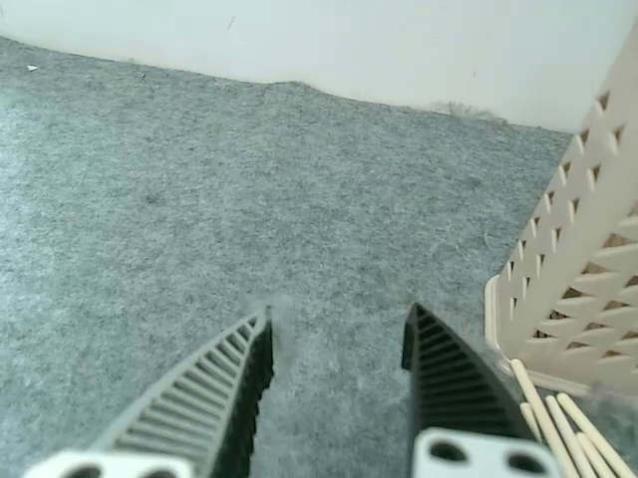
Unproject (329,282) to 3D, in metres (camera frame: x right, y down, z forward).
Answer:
(0.010, 0.026, 0.260)

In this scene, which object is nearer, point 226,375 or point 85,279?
point 226,375

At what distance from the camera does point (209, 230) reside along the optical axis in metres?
0.277

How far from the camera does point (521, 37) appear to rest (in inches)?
13.61

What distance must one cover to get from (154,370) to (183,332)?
0.024m

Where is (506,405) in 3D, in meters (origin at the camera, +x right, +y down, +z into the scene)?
(0.039, 0.034, 0.090)

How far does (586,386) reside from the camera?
222 millimetres

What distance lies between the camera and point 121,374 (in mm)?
213

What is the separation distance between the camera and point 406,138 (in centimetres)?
35.3

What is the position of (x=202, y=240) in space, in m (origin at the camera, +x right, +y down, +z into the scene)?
(-0.065, 0.002, 0.271)

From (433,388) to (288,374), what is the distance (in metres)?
0.135

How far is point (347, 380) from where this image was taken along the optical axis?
0.218 metres

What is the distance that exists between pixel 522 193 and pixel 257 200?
0.632 feet

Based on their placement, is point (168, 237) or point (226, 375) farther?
point (168, 237)

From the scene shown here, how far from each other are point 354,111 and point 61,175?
0.716 feet

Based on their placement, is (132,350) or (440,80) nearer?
(132,350)

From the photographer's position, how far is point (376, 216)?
0.298 metres

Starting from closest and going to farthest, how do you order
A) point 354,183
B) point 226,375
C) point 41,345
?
point 226,375, point 41,345, point 354,183

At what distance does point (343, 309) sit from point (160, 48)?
283mm

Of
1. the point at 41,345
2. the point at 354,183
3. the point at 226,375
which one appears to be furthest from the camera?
the point at 354,183

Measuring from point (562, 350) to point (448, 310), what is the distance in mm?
63

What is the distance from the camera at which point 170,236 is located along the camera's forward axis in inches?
10.64

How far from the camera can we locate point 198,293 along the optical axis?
24.7cm
